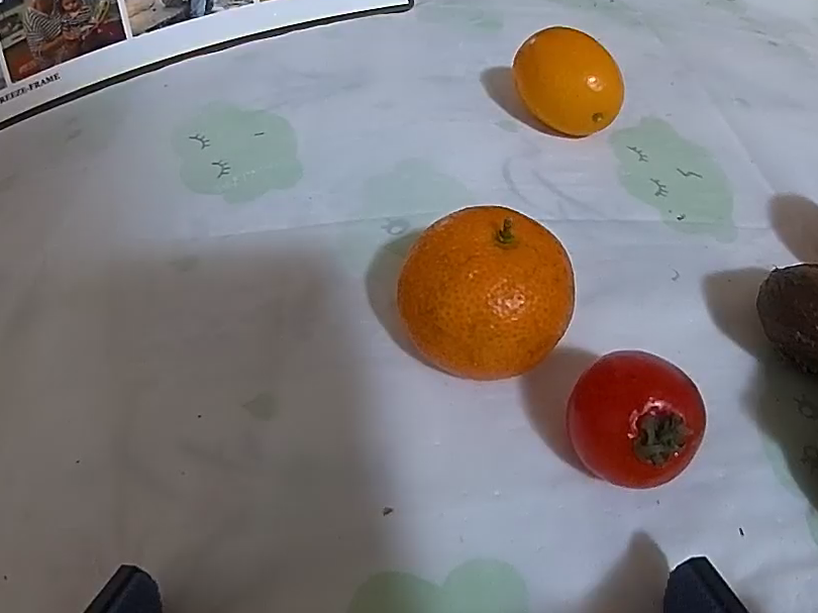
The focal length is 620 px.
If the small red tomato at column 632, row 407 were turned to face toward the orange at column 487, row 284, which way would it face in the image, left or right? Left
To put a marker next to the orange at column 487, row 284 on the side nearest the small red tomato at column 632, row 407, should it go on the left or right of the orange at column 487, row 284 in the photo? Right
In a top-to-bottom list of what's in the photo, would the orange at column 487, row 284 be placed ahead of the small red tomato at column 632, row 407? Yes
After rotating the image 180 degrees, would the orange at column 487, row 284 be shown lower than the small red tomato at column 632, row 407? Yes
